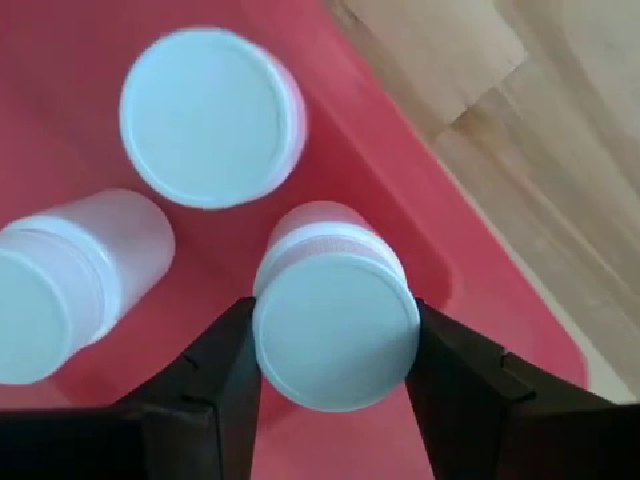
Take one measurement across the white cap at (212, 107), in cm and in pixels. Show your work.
True size ≈ 3.6 cm
Endpoints: (212, 28), (212, 208)
Size in pixels = 208 - 28 = 180 px
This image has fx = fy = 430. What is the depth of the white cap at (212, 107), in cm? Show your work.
Distance from the camera = focal length * true size / size in pixels = 430 * 3.6 / 180 = 8.6 cm
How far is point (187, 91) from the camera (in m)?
0.086
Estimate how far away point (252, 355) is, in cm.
8.6
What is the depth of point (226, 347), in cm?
7.7
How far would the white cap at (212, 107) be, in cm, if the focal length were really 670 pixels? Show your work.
Distance from the camera = focal length * true size / size in pixels = 670 * 3.6 / 180 = 13.4 cm
